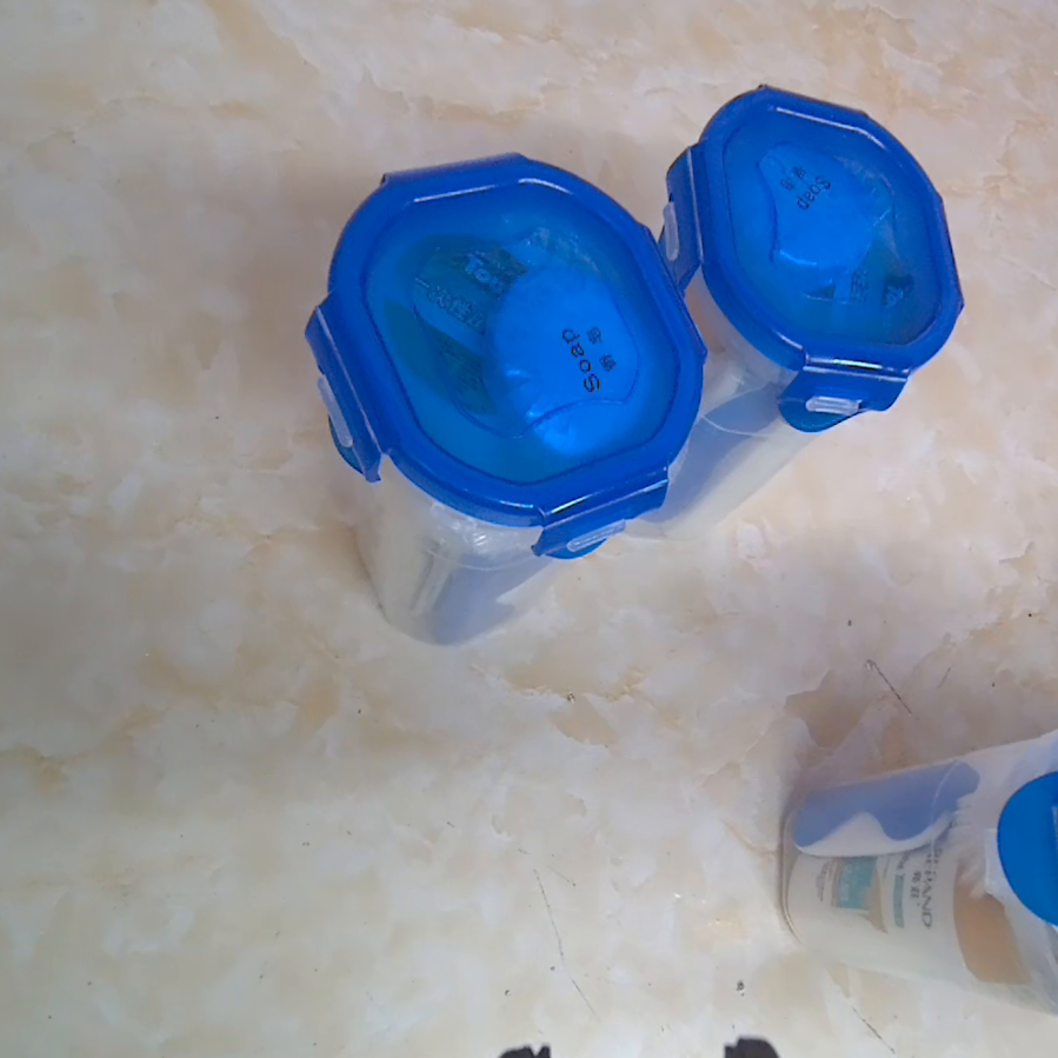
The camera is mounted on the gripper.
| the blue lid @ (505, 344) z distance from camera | 7 in |
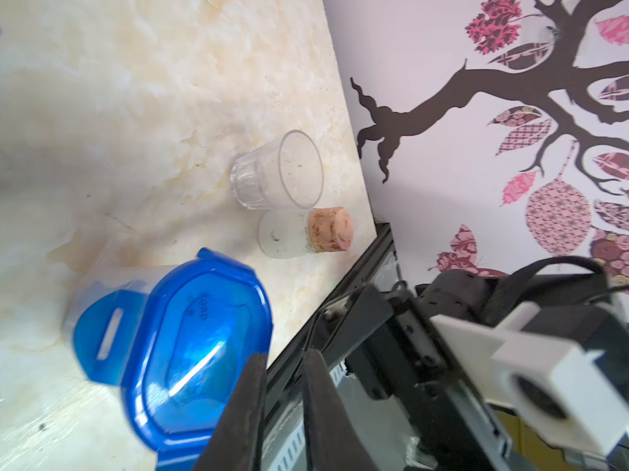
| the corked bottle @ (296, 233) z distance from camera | 13 in |
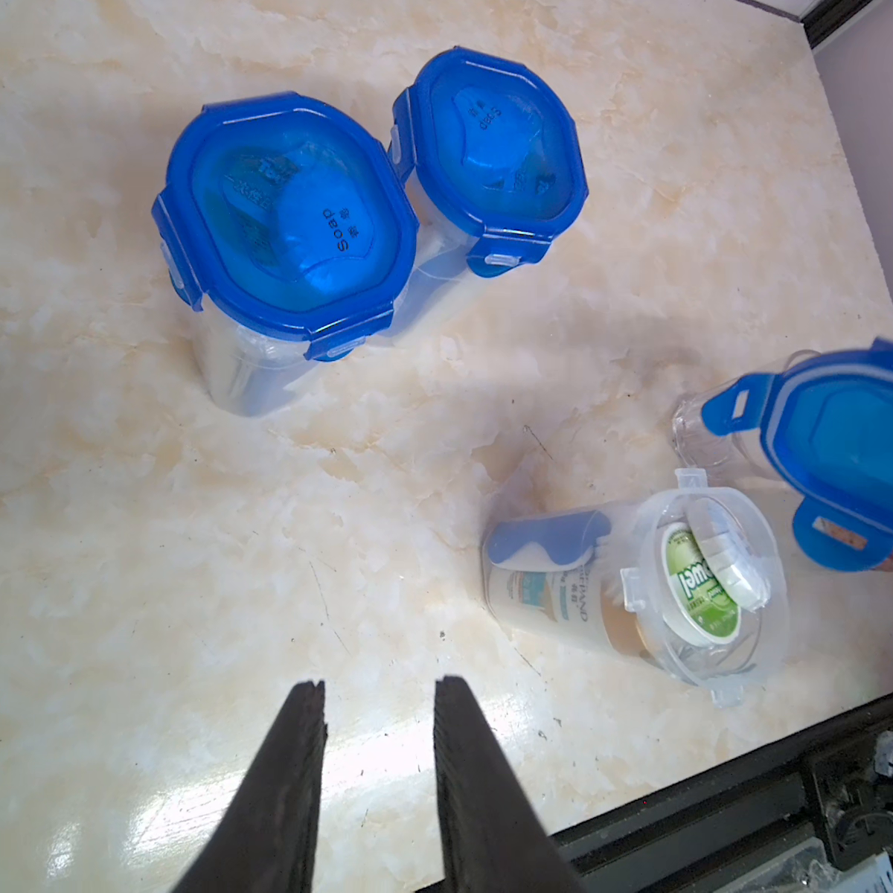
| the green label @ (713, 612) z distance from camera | 8 in |
